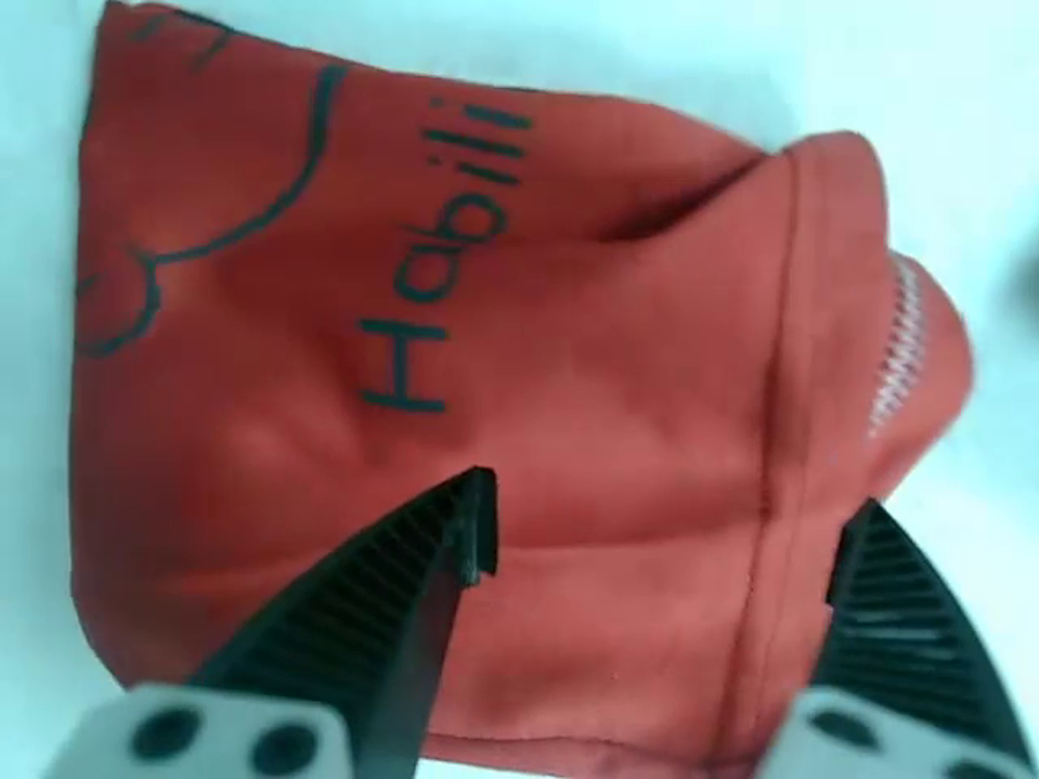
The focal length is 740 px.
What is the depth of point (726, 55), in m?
0.148
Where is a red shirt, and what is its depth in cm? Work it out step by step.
Pixel: (569, 325)
Opposite edges: (77, 339), (890, 492)
Span in the image = √((890 - 77)² + (492 - 339)²) = 827 px
True span ≈ 18.4 cm
Distance = focal length × true span / span in the image = 740 × 18.4 / 827 = 16.5 cm
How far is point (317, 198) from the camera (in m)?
0.155
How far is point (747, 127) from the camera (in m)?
0.151
